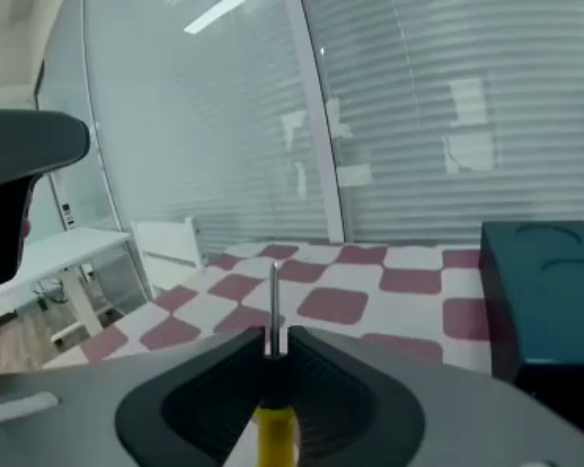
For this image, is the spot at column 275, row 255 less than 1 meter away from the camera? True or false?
True.
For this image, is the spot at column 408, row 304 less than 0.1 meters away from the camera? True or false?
False.
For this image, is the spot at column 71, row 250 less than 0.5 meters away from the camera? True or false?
False.
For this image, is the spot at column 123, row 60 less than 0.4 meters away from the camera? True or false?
False.
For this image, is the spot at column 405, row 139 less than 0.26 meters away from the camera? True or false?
False.
